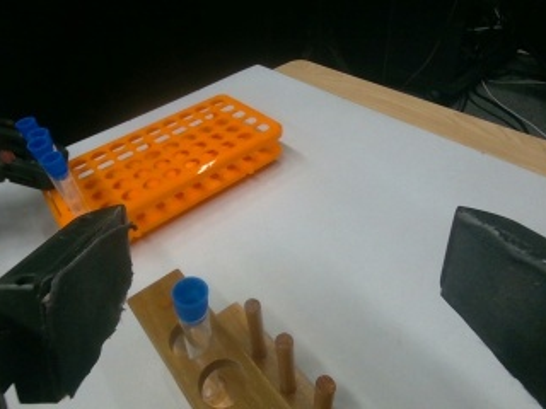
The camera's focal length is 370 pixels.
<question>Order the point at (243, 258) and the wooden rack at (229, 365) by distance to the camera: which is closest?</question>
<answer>the wooden rack at (229, 365)</answer>
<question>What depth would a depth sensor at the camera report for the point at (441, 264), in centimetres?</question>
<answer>31.5 centimeters</answer>
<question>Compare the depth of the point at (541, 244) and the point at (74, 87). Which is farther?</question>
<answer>the point at (74, 87)</answer>
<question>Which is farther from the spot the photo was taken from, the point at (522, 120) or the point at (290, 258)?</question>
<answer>the point at (522, 120)</answer>
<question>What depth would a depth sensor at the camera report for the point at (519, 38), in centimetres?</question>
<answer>186.7 centimeters</answer>
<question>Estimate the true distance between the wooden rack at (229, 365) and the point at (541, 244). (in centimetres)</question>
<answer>14.8 centimeters</answer>
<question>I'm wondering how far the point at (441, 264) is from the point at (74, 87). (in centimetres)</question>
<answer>101.0 centimeters</answer>
